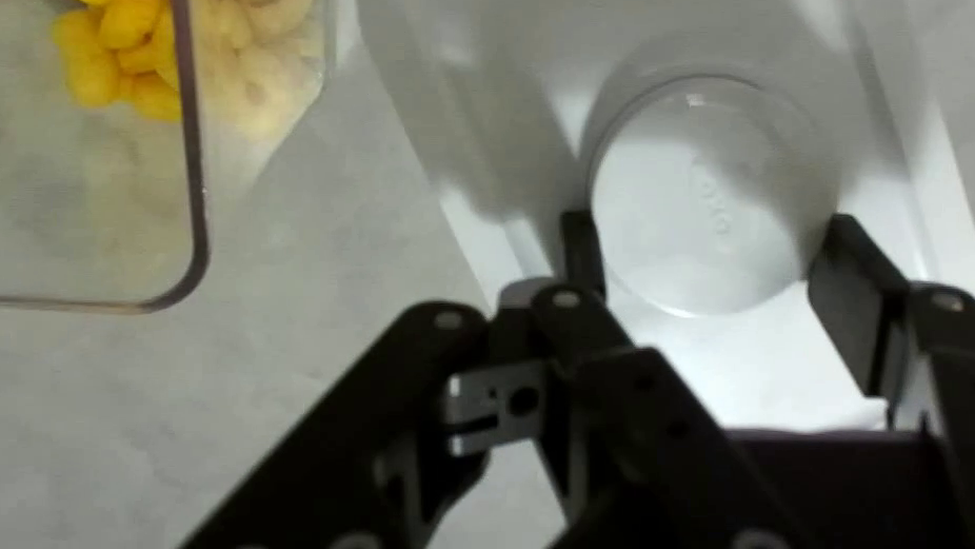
estimated width of the white plastic lid = 50 mm
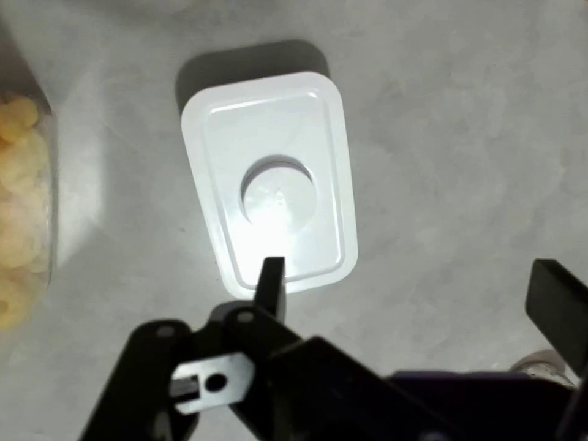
estimated width of the white lid = 102 mm
